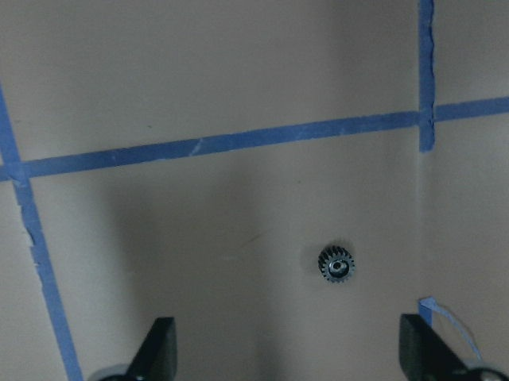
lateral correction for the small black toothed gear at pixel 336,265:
right
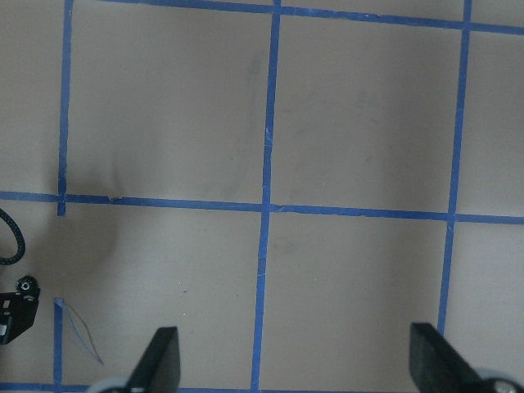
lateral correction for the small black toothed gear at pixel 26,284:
left
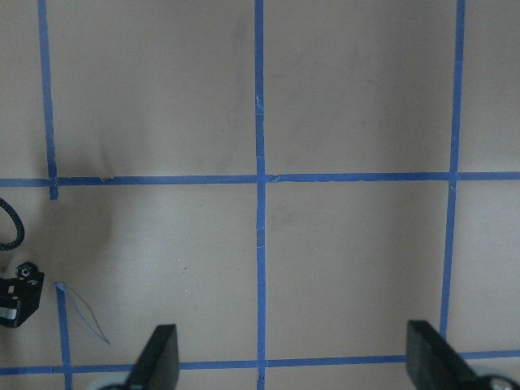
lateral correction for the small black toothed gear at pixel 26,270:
left
